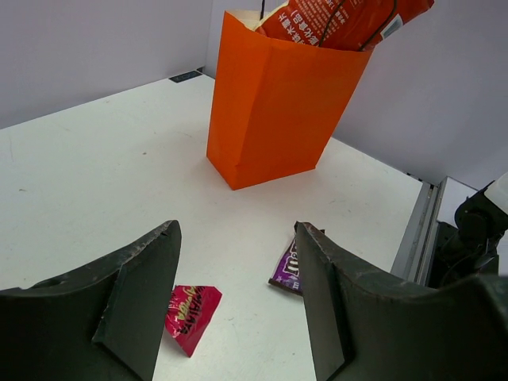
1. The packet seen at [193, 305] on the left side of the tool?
yes
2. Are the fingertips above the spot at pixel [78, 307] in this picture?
yes
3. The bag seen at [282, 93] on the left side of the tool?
no
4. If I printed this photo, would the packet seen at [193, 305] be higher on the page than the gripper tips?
no
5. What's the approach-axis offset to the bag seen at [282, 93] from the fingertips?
around 334 mm
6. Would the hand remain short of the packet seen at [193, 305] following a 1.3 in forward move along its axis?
yes
